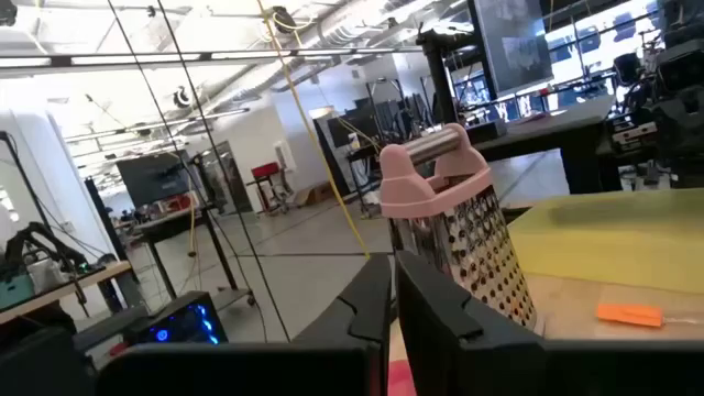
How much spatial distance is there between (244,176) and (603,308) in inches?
191.71

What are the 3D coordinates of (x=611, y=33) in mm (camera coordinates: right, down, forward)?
(2454, -1616, 3372)

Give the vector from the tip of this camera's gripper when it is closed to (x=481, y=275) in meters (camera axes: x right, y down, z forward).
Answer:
(0.112, 0.052, 0.233)

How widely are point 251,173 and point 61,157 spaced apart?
6.822 feet

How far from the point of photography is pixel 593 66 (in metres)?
3.470

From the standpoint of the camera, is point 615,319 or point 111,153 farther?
point 111,153

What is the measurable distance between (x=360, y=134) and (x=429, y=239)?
304.4 centimetres

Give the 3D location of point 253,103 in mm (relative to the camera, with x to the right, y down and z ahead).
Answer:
(-1348, -1308, 4734)

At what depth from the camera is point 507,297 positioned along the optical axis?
1.189 ft

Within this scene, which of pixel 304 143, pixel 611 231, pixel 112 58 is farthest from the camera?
pixel 304 143

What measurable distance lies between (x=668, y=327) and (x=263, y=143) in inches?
189.03

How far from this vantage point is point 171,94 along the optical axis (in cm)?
431.9

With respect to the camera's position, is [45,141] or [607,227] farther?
[45,141]

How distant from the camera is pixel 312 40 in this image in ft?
14.755

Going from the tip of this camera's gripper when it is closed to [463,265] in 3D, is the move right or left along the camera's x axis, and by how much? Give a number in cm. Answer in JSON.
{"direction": "right", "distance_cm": 9.2}

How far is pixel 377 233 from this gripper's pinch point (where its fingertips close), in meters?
3.455

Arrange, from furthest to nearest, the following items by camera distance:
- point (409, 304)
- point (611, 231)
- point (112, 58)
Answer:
1. point (112, 58)
2. point (611, 231)
3. point (409, 304)

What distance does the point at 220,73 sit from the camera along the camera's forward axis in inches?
182.29

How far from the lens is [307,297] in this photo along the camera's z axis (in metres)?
2.462

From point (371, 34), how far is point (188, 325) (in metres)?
4.030

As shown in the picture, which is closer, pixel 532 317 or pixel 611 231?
pixel 532 317

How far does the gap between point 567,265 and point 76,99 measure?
4.694 m

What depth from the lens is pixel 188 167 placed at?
2.663m

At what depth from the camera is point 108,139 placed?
389.9cm

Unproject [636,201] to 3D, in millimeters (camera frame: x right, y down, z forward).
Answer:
(505, -1, 632)

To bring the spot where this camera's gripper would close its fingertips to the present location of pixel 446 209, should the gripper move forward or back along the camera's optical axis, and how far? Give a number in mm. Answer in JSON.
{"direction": "forward", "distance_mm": 217}

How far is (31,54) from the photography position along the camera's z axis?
3227mm
